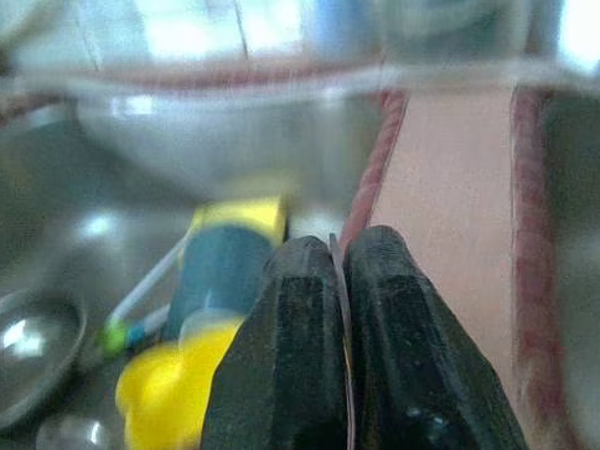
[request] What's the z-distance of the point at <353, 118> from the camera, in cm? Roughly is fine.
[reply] 38 cm.
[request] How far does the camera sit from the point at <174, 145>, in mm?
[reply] 472 mm.
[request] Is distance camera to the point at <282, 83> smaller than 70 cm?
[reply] Yes.
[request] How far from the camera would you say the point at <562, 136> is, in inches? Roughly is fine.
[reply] 13 in.
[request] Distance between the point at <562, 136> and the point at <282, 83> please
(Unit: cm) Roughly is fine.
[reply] 21 cm.
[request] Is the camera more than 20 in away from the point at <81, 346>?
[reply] No.
